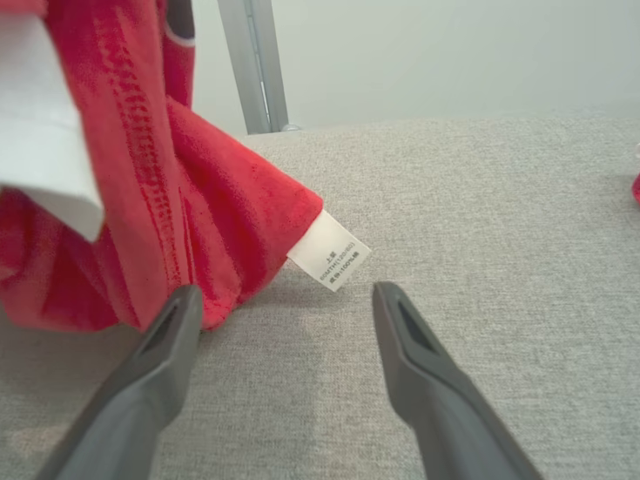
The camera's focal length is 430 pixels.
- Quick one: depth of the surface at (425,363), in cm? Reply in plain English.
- The z-distance from the camera to the surface at (425,363) is 8.4 cm.
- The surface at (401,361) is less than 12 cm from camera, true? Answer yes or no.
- yes
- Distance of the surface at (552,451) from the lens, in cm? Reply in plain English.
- The camera is separated from the surface at (552,451) by 14.5 cm.
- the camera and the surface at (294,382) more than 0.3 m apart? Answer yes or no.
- no
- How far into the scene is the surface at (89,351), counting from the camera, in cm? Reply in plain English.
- The surface at (89,351) is at a depth of 18.8 cm.
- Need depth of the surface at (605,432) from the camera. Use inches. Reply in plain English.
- The camera is separated from the surface at (605,432) by 5.8 in.
